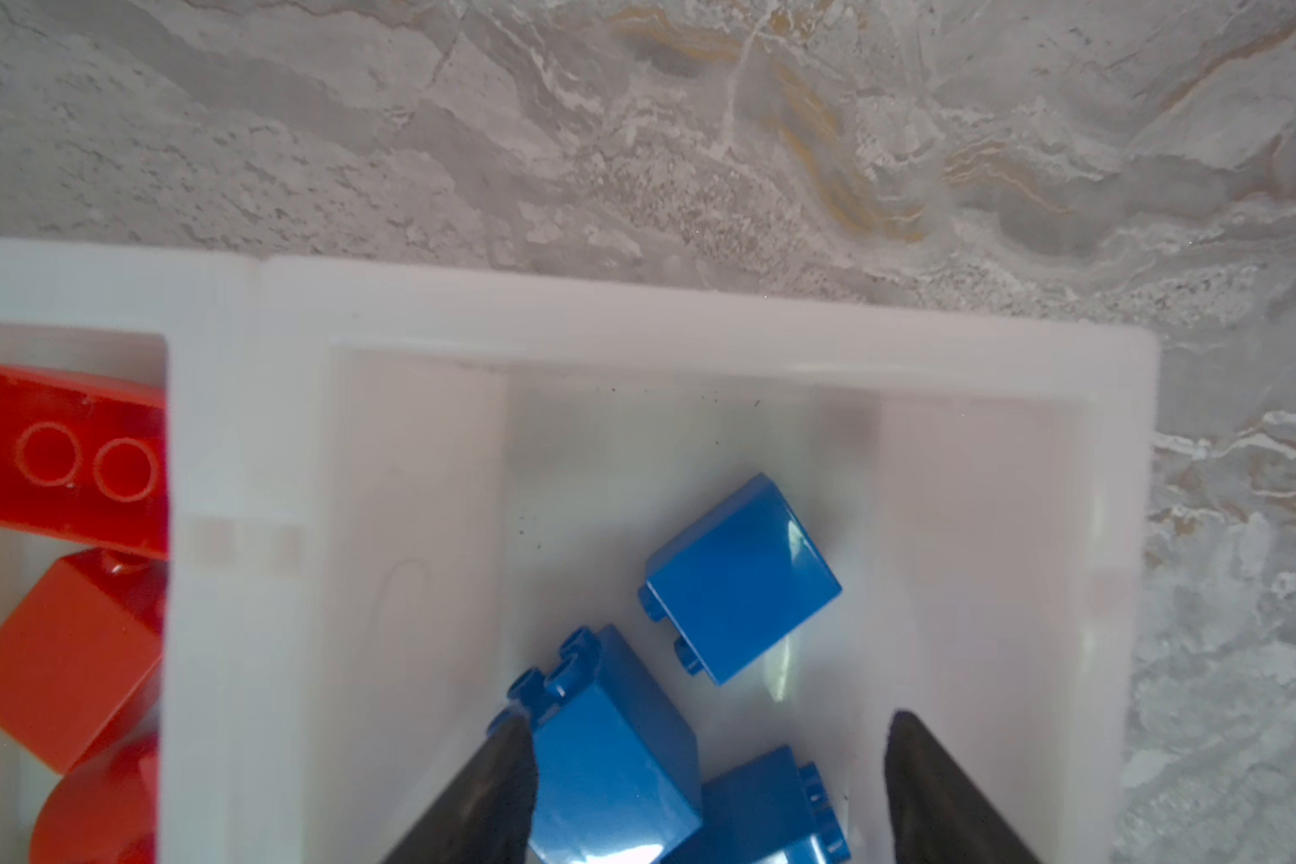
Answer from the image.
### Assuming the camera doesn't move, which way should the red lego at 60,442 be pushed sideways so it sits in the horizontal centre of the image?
right

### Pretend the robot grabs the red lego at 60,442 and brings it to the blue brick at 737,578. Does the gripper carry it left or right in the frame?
right

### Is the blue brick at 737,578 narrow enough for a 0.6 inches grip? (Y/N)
N

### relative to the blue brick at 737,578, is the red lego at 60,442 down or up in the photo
up

